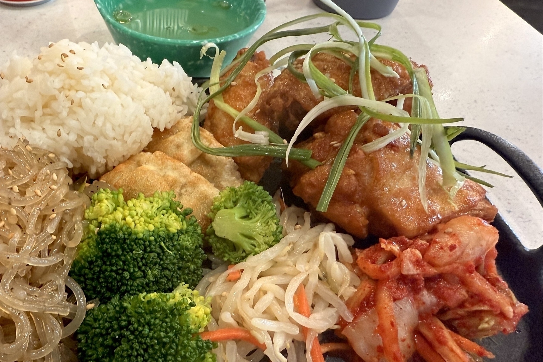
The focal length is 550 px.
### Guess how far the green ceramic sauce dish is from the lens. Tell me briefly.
Roughly 13.7in.

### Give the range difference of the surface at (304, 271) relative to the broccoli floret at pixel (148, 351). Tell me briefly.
About 1.5in.

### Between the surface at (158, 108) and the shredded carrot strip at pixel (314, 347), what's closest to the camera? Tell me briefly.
The shredded carrot strip at pixel (314, 347) is the nearer one.

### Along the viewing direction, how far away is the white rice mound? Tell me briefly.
Roughly 9.8in from the viewpoint.

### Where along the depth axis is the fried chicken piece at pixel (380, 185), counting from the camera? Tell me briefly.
The fried chicken piece at pixel (380, 185) sits about 9.6in away.

